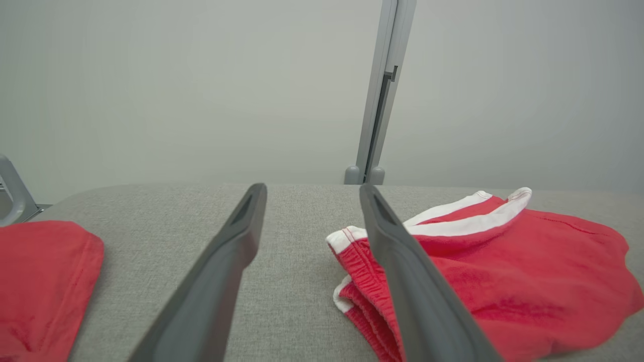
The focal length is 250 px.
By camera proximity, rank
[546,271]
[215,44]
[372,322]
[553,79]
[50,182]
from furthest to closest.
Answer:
1. [50,182]
2. [553,79]
3. [215,44]
4. [546,271]
5. [372,322]

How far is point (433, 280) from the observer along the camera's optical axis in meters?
0.063

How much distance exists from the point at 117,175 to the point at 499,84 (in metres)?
1.004

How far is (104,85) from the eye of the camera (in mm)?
537

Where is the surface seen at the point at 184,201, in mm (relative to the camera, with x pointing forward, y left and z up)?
(315, 177, -36)

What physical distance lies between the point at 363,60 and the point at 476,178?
0.472 m

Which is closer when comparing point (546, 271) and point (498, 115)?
point (546, 271)

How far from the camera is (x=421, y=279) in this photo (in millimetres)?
63

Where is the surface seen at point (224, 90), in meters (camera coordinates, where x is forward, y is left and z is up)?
(0.558, 0.223, 0.191)

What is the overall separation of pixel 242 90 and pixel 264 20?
0.152 metres

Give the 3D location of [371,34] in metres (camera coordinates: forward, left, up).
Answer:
(0.515, -0.103, 0.293)

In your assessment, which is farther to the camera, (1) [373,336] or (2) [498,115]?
(2) [498,115]

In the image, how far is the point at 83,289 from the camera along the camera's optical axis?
0.585ft

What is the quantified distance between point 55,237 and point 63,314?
6.9cm

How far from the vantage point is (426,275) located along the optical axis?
6.4cm

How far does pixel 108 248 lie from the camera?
0.773 ft

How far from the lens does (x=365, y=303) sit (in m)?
0.170

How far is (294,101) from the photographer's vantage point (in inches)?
22.80

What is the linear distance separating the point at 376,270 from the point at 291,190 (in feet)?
0.658

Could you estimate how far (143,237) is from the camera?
251mm

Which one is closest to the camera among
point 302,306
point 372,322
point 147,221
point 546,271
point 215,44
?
point 372,322

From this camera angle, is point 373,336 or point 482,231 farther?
point 482,231

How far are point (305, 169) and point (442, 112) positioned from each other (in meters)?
0.376
